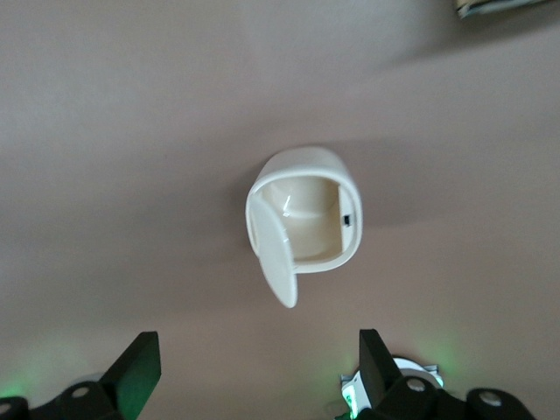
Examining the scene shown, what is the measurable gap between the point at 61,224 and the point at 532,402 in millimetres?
945

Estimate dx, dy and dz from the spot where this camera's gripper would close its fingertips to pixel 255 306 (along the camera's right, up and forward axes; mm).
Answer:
(-43, -123, 464)

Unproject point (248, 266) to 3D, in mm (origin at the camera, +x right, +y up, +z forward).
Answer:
(-60, -96, 585)

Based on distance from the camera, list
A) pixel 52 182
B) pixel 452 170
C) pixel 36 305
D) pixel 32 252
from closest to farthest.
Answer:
pixel 452 170
pixel 52 182
pixel 32 252
pixel 36 305

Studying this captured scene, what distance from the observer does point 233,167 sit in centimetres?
51.4

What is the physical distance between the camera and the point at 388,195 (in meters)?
0.512

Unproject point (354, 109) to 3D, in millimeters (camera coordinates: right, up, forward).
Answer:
(98, 140, 465)

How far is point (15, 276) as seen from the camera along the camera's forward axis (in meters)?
0.639

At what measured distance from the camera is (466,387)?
2.153ft

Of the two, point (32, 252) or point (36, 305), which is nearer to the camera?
point (32, 252)

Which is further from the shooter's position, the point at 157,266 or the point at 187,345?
the point at 187,345

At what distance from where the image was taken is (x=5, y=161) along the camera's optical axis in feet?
1.778

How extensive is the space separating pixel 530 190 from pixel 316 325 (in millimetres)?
411

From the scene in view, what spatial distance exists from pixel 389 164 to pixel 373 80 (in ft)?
0.396

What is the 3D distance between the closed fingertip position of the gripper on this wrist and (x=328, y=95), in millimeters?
378

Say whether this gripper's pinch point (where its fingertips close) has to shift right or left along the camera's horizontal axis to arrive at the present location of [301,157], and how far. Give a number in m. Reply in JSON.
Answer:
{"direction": "right", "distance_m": 0.032}

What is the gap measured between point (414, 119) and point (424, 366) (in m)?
0.471

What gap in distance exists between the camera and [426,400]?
0.088m

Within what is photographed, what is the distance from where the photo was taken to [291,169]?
375 millimetres

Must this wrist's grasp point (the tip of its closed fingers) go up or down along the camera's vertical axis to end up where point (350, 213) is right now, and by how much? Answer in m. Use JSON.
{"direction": "up", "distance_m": 0.051}

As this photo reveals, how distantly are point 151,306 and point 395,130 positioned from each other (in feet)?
1.745

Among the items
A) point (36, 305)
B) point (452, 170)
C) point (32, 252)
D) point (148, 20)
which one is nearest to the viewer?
point (148, 20)

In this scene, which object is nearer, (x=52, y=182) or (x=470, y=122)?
(x=470, y=122)

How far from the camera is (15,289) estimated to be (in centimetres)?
65.2

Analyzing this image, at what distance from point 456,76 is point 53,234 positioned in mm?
687

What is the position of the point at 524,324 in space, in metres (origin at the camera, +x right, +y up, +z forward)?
(0.422, -0.199, 0.585)

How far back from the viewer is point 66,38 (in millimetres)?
459
